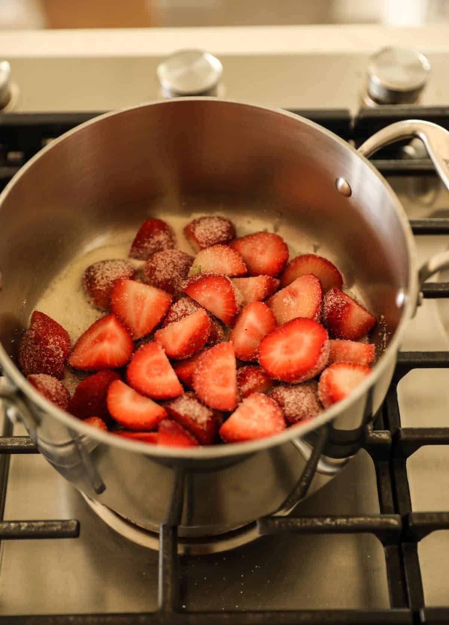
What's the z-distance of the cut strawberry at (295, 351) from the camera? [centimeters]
51.6 centimetres
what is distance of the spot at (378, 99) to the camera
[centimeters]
61.7 centimetres
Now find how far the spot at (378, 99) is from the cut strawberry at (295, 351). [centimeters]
18.4 centimetres
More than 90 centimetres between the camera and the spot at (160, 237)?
nope
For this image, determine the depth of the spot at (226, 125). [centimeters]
56.4 centimetres
